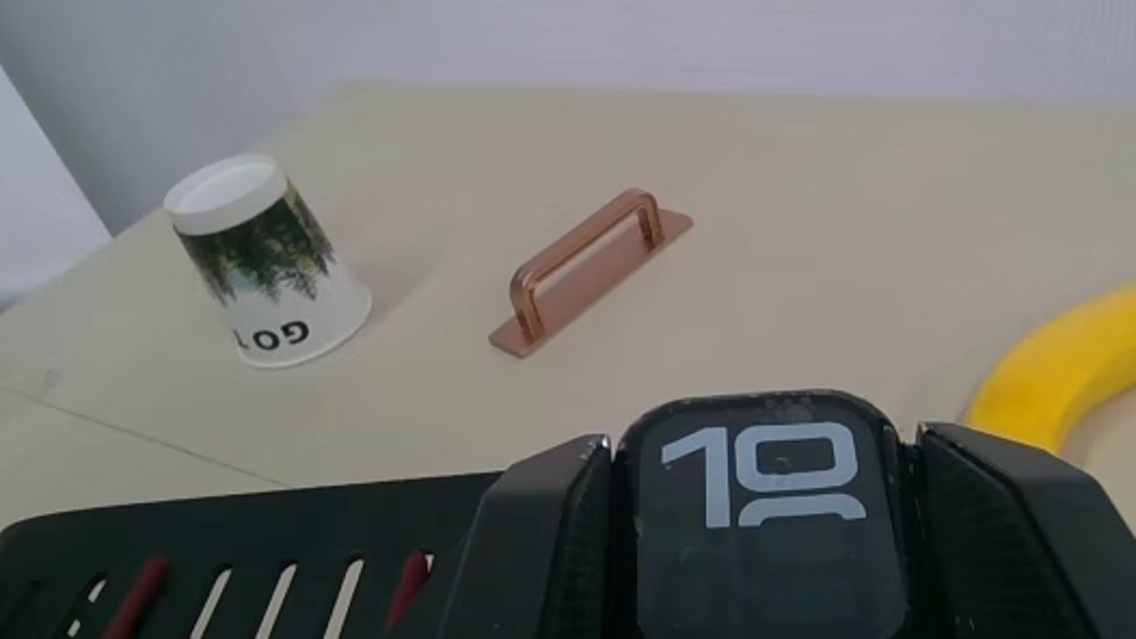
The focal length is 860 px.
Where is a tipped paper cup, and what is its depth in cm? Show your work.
Location: (264, 257)
Endpoints: (217, 162), (323, 356)
Apparent span = sqrt((323 - 217)^2 + (356 - 162)^2) = 221 px
Real span ≈ 11.4 cm
Distance from the camera = focal length * real span / apparent span = 860 * 11.4 / 221 = 44.4 cm
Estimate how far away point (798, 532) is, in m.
0.088
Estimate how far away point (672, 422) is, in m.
0.097
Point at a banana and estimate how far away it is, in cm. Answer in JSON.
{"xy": [1132, 342], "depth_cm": 32.0}
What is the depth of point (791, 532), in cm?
8.9
